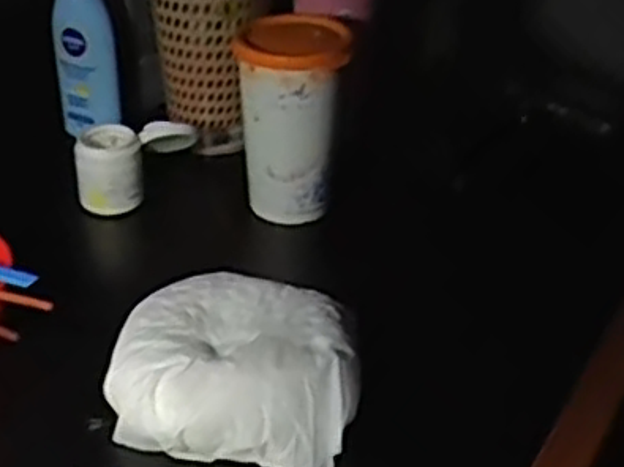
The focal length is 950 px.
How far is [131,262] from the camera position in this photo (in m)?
0.663

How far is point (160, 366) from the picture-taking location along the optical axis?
1.509ft

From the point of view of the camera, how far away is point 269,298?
508 millimetres

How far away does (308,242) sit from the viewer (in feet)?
2.159

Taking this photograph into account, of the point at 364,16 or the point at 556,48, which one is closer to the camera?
the point at 364,16

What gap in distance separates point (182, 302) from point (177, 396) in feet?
0.252

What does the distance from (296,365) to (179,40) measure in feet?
0.973

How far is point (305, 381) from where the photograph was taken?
459 mm

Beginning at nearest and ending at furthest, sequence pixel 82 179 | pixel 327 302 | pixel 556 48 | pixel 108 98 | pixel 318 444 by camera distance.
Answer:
pixel 318 444
pixel 327 302
pixel 82 179
pixel 108 98
pixel 556 48

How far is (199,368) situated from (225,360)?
1.4 centimetres

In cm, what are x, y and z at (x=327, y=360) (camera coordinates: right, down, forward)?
(0.8, 6.3, 46.8)

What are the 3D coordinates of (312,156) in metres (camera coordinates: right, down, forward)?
(0.000, -0.049, 0.610)

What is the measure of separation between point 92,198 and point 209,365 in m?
0.224

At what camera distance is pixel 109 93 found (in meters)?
0.705

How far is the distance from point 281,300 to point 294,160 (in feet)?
0.420

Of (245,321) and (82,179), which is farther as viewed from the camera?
(82,179)

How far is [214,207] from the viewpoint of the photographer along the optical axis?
670 millimetres

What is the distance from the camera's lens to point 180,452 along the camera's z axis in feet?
1.490

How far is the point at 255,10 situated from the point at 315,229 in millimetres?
160

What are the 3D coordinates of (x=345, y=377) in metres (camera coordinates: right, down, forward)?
(0.016, 0.071, 0.468)

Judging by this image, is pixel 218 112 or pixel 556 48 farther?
pixel 556 48

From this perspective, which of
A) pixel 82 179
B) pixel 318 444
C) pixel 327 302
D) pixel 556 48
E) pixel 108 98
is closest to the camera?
pixel 318 444

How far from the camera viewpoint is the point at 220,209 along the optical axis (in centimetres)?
66.9
